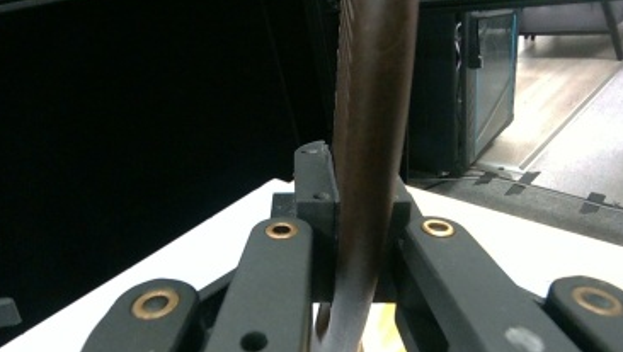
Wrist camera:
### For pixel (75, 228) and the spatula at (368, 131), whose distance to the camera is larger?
Of pixel (75, 228) and the spatula at (368, 131), the one with the larger depth is pixel (75, 228).

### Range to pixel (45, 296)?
The photo places pixel (45, 296) at a depth of 3.5 feet.

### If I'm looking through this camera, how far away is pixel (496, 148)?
From the viewpoint of this photo, pixel (496, 148) is 6.2 feet away.

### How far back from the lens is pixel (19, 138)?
Looking through the camera, pixel (19, 138) is about 3.1 feet away.

